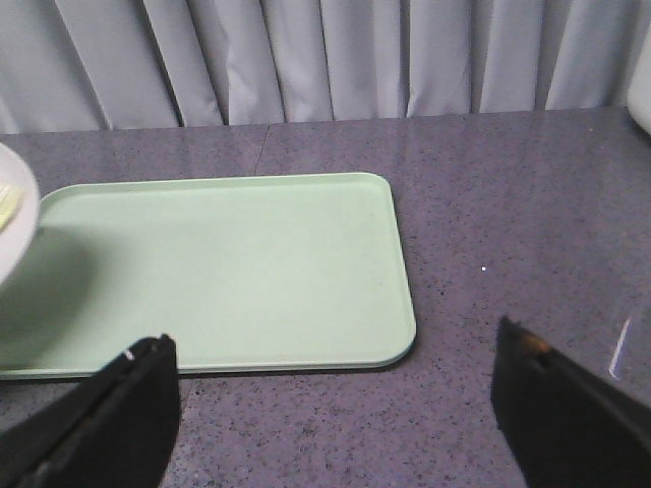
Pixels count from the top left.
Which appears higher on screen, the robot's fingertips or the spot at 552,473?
the robot's fingertips

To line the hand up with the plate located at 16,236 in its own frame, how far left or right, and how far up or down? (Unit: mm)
left by 225, then down by 60

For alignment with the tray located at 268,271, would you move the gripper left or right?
left

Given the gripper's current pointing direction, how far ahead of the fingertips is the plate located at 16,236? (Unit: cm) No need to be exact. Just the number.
24

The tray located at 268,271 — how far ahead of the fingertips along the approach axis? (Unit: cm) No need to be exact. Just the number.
30

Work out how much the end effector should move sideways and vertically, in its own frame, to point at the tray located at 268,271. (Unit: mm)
left by 53, then down by 116

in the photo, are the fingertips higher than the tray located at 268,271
no

